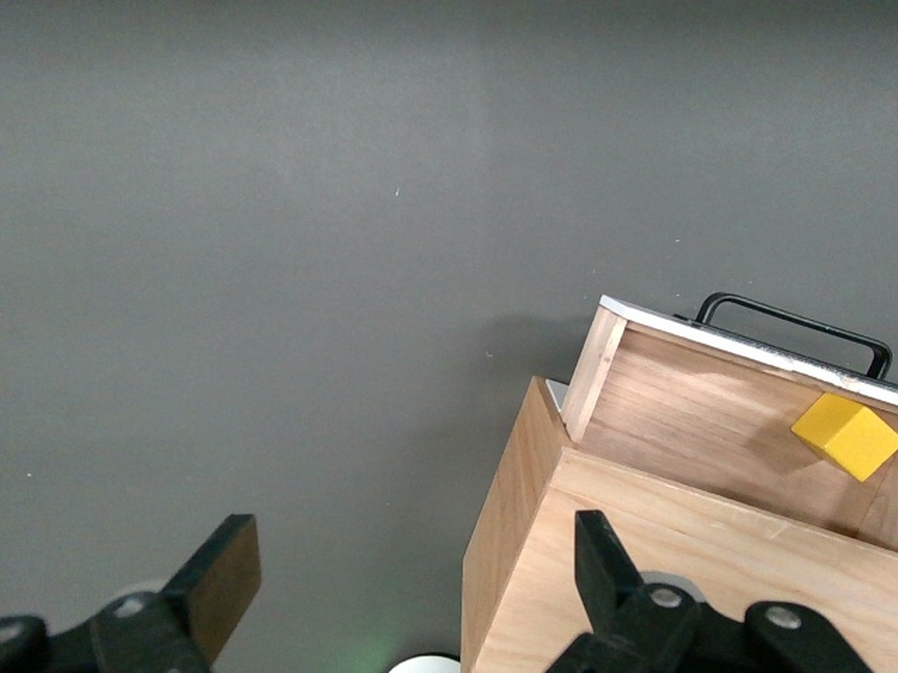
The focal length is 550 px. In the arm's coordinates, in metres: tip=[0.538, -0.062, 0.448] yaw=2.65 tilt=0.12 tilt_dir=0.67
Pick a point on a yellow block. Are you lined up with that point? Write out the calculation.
Yellow block: at (839, 428)
Going straight down, the gripper lands at: (463, 316)
Offset right in the picture ≈ 0.314 m
Offset up in the picture ≈ -0.071 m
Picture right, in the arm's axes = (cos(yaw), sin(yaw)) = (cos(2.65), sin(2.65)) = (-0.882, 0.472)
Picture up, in the arm's axes = (-sin(yaw), cos(yaw)) = (-0.472, -0.882)
Move = offset right * picture right + offset up * picture up = 0.314 * (-0.882, 0.472) + (-0.071) * (-0.472, -0.882) = (-0.243, 0.211) m
New position = tip + move = (0.538, -0.062) + (-0.243, 0.211) = (0.295, 0.149) m
Distance to move = sqrt((-0.243)^2 + 0.211^2) = 0.322 m
Lined up (within 0.02 m)? 0.322 >= 0.02, so no
